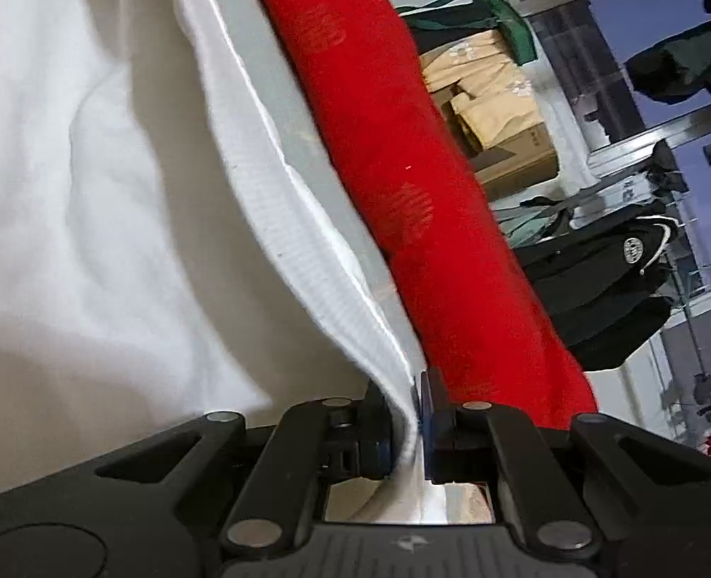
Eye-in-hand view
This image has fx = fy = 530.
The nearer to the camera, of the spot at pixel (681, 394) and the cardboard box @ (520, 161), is the cardboard box @ (520, 161).
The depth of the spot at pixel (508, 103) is 1.47 meters.
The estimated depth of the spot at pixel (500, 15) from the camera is 1.46 meters.
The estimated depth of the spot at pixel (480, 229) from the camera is 0.51 meters.
